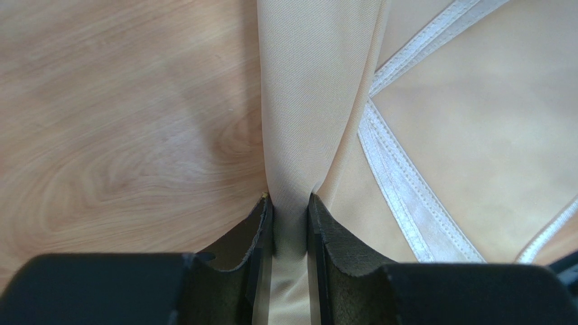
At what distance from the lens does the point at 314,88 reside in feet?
0.451

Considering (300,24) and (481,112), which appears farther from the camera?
(481,112)

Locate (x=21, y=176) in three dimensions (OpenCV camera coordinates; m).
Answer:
(-0.121, 0.005, 0.129)

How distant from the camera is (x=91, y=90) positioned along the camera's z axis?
4.96 inches

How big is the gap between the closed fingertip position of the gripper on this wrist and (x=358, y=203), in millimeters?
39

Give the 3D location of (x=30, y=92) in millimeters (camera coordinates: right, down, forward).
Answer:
(-111, -31, 122)

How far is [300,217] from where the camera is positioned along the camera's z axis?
14.1cm

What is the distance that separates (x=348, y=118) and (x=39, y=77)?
136mm

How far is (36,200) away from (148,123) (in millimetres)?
62

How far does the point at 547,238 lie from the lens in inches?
7.77

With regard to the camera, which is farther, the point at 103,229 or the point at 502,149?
the point at 502,149

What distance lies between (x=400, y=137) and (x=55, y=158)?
16.7 cm

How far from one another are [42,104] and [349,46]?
13.7 centimetres

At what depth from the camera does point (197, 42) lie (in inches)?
5.08

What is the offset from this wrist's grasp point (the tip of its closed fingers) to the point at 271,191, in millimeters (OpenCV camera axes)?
(-10, -6, -6)

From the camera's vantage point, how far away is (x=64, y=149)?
0.130m

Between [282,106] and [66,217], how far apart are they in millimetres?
115

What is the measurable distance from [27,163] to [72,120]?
2.8 cm

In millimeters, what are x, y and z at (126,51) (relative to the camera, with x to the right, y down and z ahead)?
(-72, -49, 125)

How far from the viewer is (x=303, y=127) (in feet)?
0.458

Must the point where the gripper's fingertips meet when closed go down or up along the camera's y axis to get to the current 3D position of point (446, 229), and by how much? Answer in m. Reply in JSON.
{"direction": "down", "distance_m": 0.020}

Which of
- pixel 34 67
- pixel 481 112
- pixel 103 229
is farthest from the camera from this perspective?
pixel 481 112

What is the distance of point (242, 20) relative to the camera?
0.130 m

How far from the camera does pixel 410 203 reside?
0.169 meters

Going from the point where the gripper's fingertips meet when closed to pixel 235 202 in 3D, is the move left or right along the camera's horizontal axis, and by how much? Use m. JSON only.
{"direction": "left", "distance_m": 0.029}

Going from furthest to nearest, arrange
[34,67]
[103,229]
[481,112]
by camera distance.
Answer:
[481,112], [103,229], [34,67]
